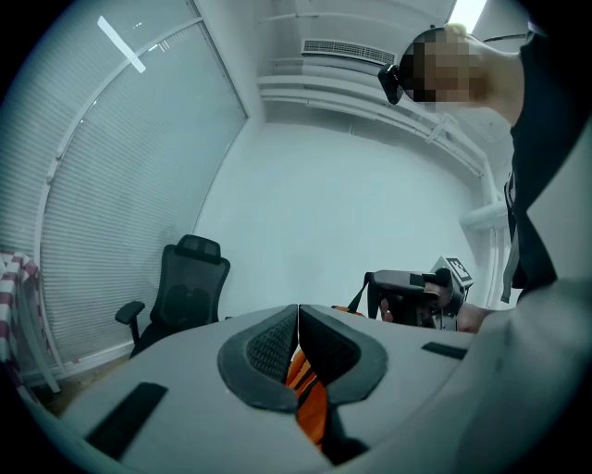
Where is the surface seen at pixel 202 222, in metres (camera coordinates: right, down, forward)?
(-0.885, -0.121, 1.155)

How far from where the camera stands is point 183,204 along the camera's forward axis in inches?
36.84

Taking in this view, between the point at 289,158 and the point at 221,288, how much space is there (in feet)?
4.740

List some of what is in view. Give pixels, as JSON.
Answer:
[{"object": "bag", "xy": [311, 410]}]

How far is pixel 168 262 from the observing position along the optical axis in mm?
798

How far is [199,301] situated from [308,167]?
1568 millimetres

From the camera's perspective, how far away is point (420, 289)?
0.161m

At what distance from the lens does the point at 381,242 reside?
119.0 cm

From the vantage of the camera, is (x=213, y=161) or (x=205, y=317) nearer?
(x=205, y=317)

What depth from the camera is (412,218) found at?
1207mm

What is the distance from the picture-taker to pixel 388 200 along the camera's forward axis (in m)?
1.264

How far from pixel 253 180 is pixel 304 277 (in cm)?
110.8

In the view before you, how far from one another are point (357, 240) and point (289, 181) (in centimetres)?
88.2

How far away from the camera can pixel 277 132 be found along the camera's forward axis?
154.2 centimetres

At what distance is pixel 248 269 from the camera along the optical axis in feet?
3.992

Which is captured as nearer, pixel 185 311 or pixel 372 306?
pixel 372 306

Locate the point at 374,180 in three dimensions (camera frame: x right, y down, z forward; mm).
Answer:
(820, -581, 1315)

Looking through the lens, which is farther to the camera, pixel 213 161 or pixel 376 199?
pixel 376 199
